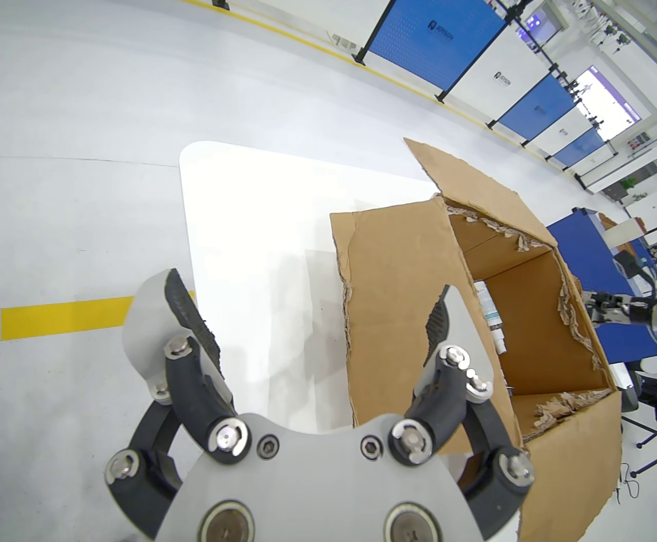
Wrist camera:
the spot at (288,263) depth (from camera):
32 centimetres
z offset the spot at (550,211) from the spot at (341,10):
156 centimetres
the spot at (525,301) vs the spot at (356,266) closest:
the spot at (356,266)
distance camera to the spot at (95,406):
65 centimetres
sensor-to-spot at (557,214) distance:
379 centimetres
